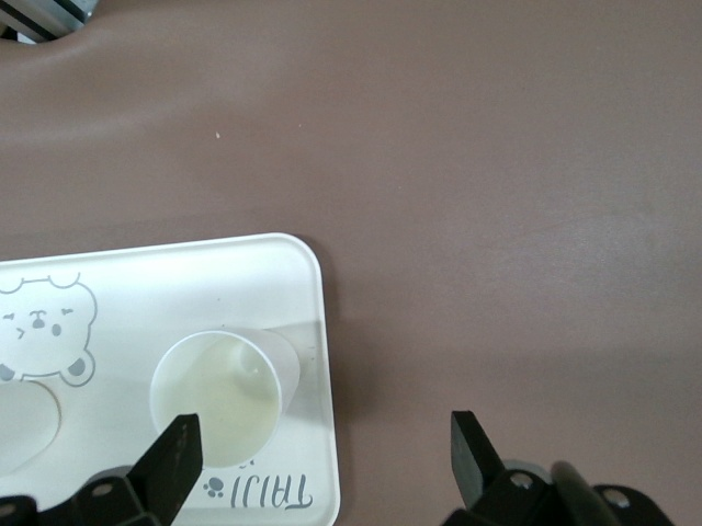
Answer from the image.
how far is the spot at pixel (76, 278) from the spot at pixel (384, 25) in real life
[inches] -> 12.2
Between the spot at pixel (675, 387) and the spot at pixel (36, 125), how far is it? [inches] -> 20.5
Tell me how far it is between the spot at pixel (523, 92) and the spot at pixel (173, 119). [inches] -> 10.4
